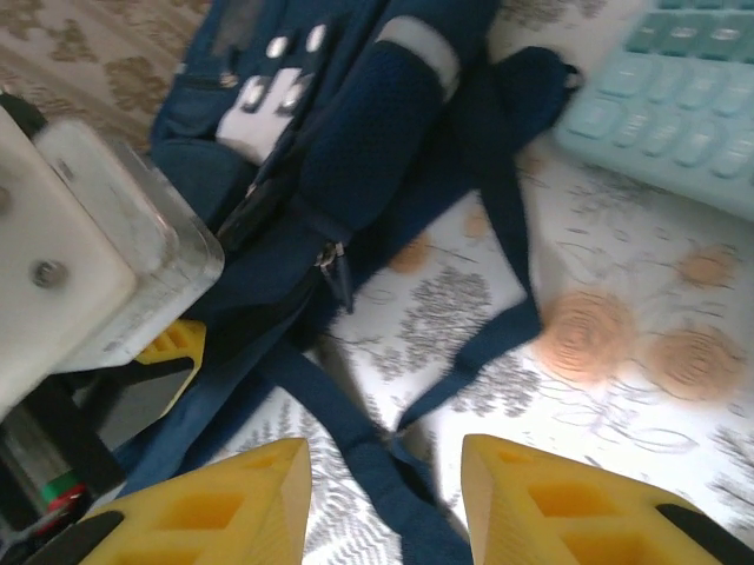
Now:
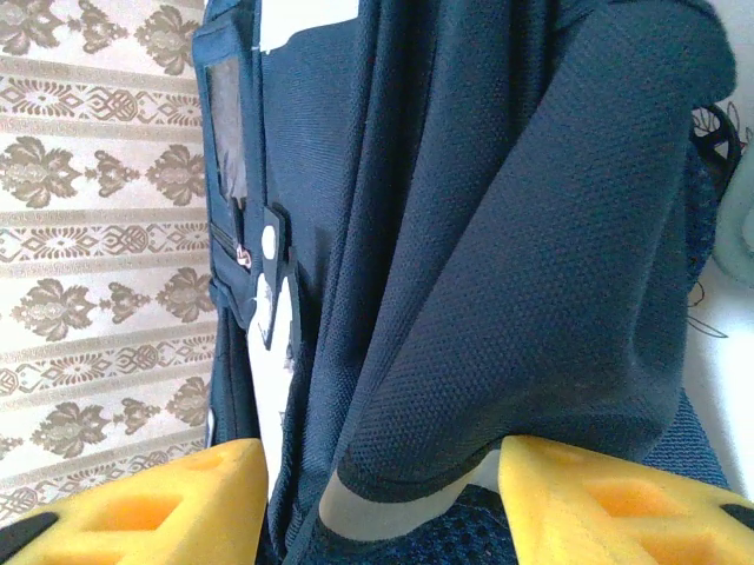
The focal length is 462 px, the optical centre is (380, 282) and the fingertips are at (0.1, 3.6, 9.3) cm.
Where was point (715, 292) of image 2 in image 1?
[548, 159]
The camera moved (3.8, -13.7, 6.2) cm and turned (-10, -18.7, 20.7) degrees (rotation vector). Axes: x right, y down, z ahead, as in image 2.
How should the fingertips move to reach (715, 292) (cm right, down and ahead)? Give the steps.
Same point in image 1: (548, 159)
Lens distortion: small
With the camera's turn undone = (548, 159) rotated by (10, 18.7, -20.7) degrees = (678, -65)
Parallax in y = -65 − 292 = -357 px
Pixels from centre = -65 − 282 = -347 px
Depth = (focal length × move down − pixels from centre × move ahead) ÷ parallax = (462 × (-13.7) − (-347) × 6.2) ÷ (-357) = (-6329.4 − (-2151.4)) ÷ (-357) = -4178 ÷ (-357) = 11.7 cm
Right of the camera = (x − centre x) × depth ÷ focal length = (715 − 380) × 11.7 ÷ 462 = 8.5 cm
Down from the camera = (y − centre y) × depth ÷ focal length = (292 − 282) × 11.7 ÷ 462 = 0.3 cm
From the fingertips = (right, down, depth) − fingertips = (8.5, 0.3, 11.7) − (0.1, 3.6, 9.3) = (8.4, -3.3, 2.4) cm
Between the fingers? no
